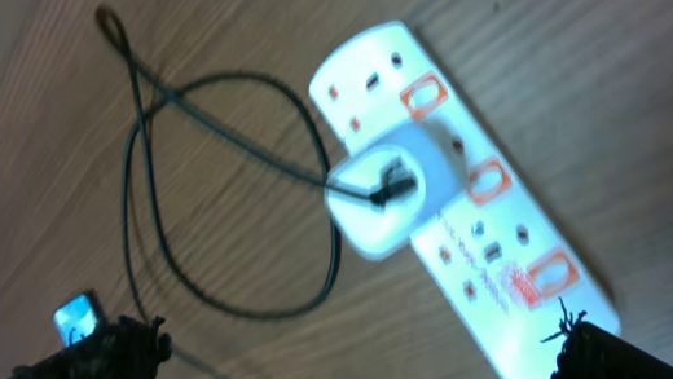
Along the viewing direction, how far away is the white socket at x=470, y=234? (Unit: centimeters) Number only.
21.3
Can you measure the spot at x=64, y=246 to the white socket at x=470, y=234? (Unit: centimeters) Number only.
42.8
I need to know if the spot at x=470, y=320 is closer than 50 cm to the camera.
yes
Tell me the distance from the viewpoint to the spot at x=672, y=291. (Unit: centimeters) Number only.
19.3
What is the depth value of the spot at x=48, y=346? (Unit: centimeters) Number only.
50.2
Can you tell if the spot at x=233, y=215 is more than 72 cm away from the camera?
no
